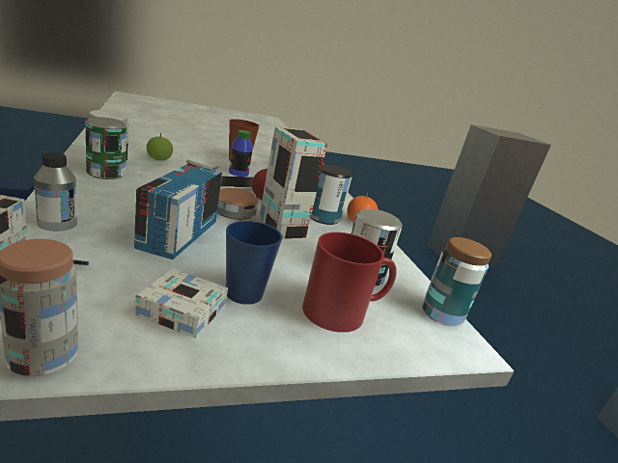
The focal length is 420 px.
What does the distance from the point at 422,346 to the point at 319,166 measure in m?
0.346

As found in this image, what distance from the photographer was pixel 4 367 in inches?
15.51

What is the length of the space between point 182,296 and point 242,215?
0.317 m

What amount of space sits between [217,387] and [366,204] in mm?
538

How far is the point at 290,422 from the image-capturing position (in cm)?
154.8

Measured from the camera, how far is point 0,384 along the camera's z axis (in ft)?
1.238

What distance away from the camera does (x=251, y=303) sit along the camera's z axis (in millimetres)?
565

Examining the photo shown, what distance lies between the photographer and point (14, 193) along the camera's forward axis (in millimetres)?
2108

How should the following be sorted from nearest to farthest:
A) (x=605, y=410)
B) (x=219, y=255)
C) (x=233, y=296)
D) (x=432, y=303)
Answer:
(x=233, y=296) → (x=432, y=303) → (x=219, y=255) → (x=605, y=410)

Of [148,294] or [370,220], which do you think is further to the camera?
[370,220]

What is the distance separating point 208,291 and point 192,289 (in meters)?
0.019

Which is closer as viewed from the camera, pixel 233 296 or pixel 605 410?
pixel 233 296

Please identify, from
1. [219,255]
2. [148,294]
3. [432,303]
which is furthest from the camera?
[219,255]

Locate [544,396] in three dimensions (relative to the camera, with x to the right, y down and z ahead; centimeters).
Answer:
(111.6, 78.6, 197.6)

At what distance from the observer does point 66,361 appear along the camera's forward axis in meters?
0.401

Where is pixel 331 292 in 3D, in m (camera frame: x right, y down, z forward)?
(0.029, 0.078, 0.528)

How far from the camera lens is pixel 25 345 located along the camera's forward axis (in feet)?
1.213

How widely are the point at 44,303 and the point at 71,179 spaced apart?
12.61 inches

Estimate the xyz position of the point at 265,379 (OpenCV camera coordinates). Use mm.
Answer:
(-47, 160, 448)

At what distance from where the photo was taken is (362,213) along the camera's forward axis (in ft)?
2.148

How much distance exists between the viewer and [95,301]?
0.505 meters

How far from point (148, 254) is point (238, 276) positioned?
17.5 centimetres
